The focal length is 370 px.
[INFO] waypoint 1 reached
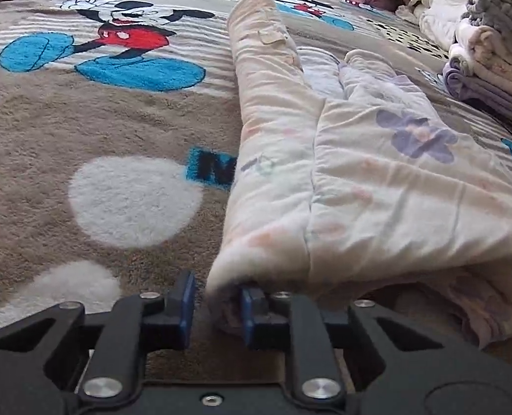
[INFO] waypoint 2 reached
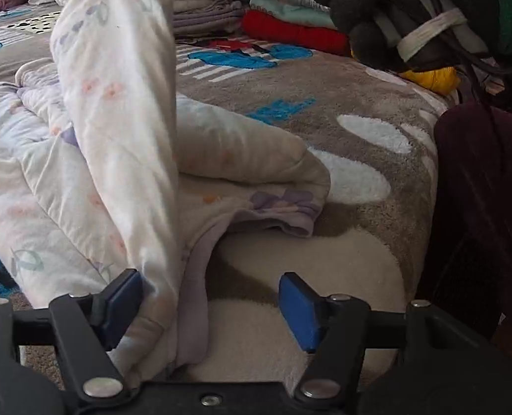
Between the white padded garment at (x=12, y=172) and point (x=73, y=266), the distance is 10 cm.
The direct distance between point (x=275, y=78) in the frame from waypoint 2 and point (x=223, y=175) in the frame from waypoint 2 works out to 26 cm.
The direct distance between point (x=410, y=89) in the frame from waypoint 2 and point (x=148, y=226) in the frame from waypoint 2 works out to 50 cm.
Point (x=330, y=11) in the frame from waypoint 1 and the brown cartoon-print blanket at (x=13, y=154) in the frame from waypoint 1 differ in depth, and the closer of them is the brown cartoon-print blanket at (x=13, y=154) in the frame from waypoint 1.
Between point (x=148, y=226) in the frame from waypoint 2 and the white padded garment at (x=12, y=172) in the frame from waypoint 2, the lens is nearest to point (x=148, y=226) in the frame from waypoint 2.
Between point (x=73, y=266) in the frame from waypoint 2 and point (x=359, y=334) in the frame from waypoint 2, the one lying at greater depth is point (x=73, y=266) in the frame from waypoint 2.
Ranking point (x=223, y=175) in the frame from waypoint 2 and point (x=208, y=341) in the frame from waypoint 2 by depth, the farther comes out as point (x=223, y=175) in the frame from waypoint 2.
